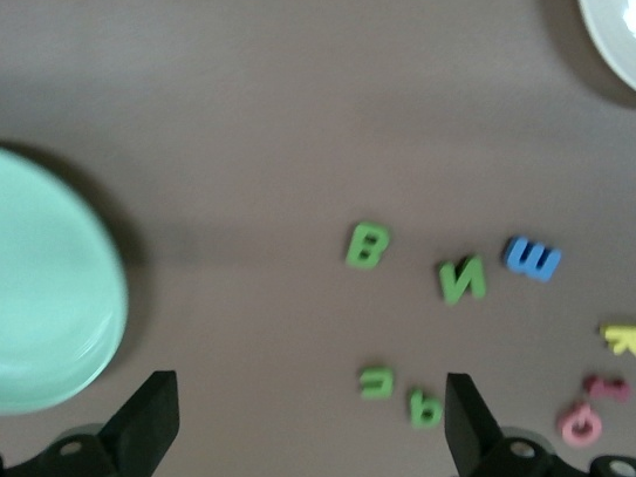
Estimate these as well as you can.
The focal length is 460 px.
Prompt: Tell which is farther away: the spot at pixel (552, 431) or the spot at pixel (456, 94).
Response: spot at pixel (552, 431)

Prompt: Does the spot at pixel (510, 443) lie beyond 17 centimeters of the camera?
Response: No.

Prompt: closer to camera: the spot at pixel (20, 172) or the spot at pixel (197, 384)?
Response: spot at pixel (20, 172)

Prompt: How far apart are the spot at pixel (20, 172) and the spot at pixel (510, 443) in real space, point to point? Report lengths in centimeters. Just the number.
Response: 32.6

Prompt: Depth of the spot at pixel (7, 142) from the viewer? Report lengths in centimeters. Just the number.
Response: 31.0

